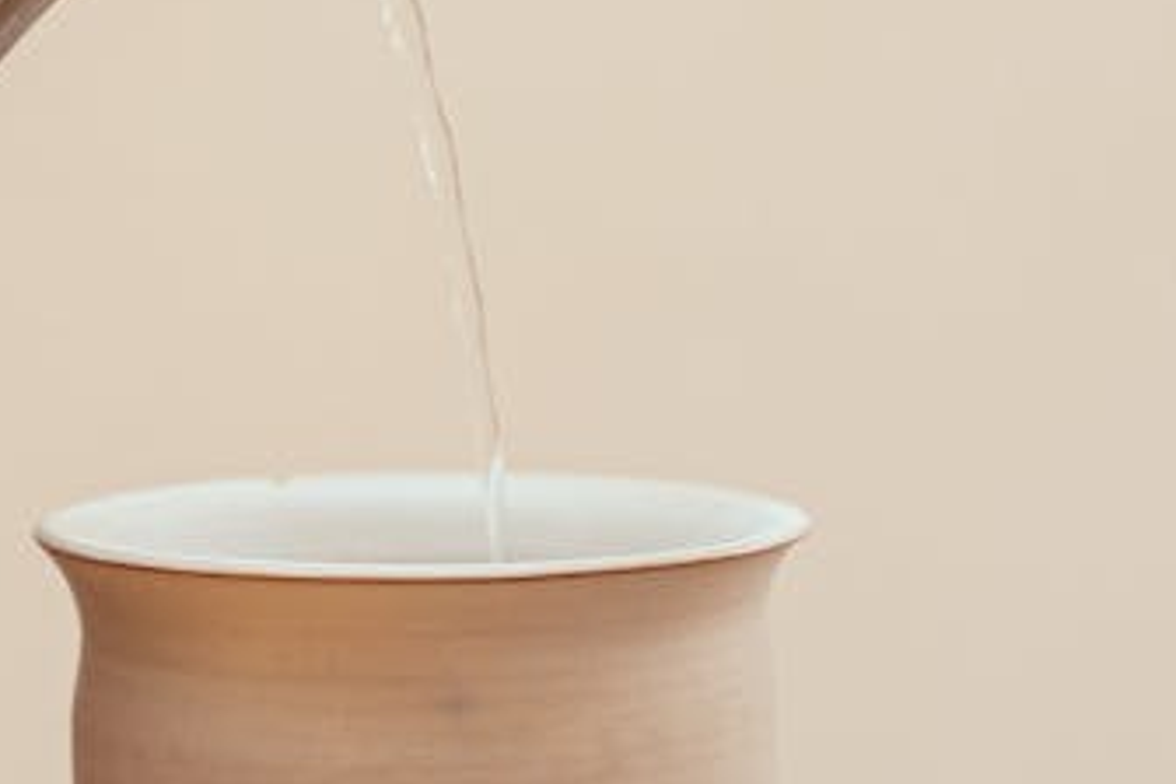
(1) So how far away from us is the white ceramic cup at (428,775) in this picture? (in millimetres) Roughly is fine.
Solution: 766 mm
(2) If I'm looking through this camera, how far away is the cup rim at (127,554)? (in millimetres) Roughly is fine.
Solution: 779 mm
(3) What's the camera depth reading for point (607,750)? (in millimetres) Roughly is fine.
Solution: 772 mm
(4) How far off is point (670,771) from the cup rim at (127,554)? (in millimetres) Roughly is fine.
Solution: 74 mm
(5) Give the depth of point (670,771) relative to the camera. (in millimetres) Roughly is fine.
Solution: 778 mm
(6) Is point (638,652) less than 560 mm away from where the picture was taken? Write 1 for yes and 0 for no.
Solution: 0
